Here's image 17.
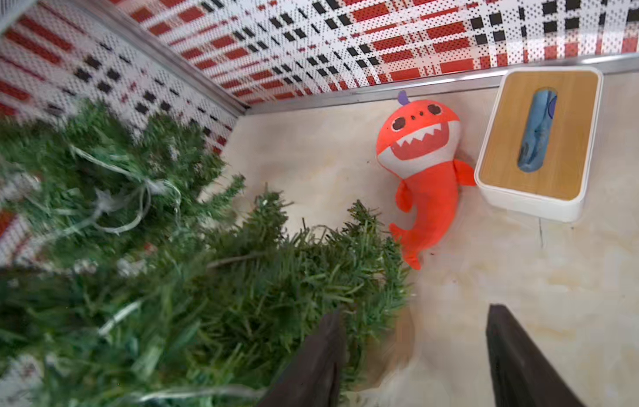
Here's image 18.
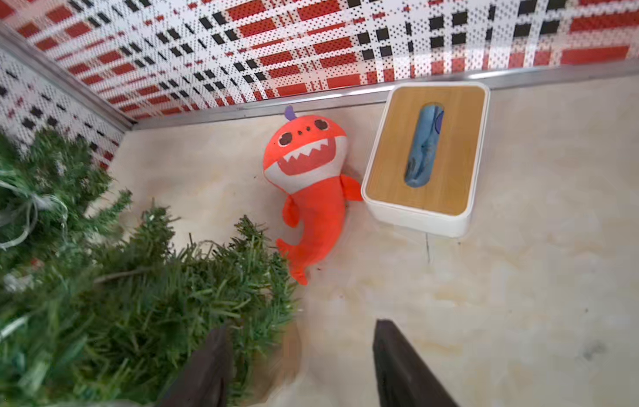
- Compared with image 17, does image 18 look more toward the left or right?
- Right
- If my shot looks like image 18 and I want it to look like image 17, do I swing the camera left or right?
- Left
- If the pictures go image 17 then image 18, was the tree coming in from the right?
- Yes
